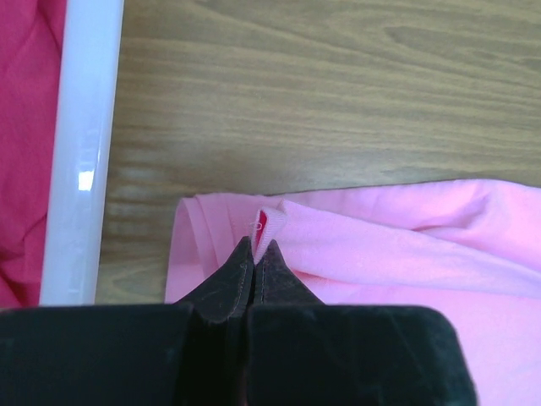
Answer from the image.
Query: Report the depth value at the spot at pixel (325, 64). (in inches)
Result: 8.3 inches
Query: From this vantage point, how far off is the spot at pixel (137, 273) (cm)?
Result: 19.2 centimeters
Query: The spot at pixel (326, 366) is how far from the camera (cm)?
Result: 3.0 centimeters
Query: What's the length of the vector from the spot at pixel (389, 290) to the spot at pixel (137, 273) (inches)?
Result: 6.8 inches
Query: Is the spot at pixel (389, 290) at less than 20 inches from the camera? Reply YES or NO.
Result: YES
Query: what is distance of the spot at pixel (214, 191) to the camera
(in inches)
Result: 7.8 inches
